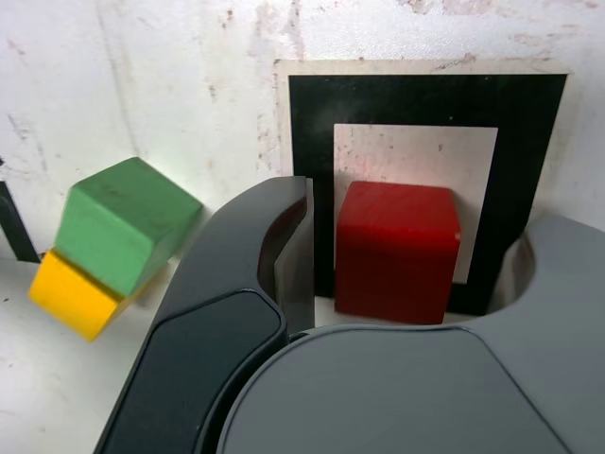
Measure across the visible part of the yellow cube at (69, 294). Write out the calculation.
Physical size ≈ 4.0 cm
Edge pixels: (37, 275), (111, 319)
Size in the image = √((111 − 37)² + (319 − 275)²) = 86 px
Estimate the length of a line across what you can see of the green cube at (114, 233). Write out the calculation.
Physical size ≈ 5.4 cm
Edge pixels: (88, 271), (157, 171)
Size in the image = √((157 − 88)² + (271 − 171)²) = 121 px
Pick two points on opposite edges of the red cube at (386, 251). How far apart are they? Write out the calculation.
Physical size ≈ 3.8 cm
Edge pixels: (336, 247), (456, 258)
Size in the image = √((456 − 336)² + (258 − 247)²) = 121 px
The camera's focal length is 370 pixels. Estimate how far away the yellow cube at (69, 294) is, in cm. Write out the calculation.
Distance from the camera = focal length × physical size / size in the image = 370 × 4.0 / 86 = 17.2 cm
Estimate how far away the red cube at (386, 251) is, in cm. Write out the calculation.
Distance from the camera = focal length × physical size / size in the image = 370 × 3.8 / 121 = 11.6 cm
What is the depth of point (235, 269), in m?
0.082
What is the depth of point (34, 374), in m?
0.293
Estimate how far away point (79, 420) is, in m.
0.312
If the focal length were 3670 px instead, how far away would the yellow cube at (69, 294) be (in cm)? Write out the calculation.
Distance from the camera = focal length × physical size / size in the image = 3670 × 4.0 / 86 = 170.7 cm
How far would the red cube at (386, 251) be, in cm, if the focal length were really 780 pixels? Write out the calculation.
Distance from the camera = focal length × physical size / size in the image = 780 × 3.8 / 121 = 24.5 cm
